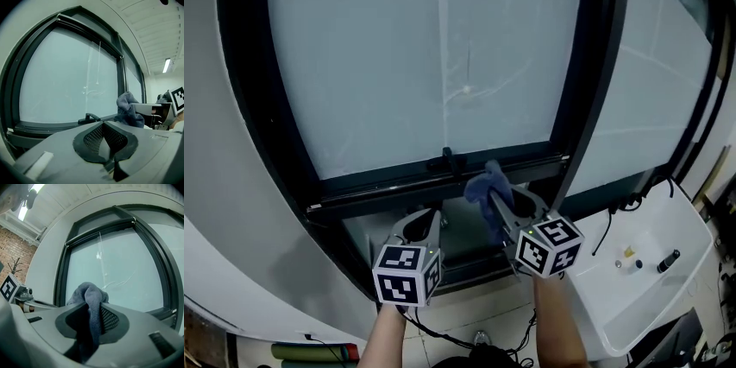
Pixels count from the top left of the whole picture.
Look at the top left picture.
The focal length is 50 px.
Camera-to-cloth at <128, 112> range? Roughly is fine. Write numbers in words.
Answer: Thirteen centimetres.
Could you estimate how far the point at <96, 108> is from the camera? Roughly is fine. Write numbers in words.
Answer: Thirty-nine centimetres.
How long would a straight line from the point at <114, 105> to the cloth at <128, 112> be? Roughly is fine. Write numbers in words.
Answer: Forty-one centimetres.
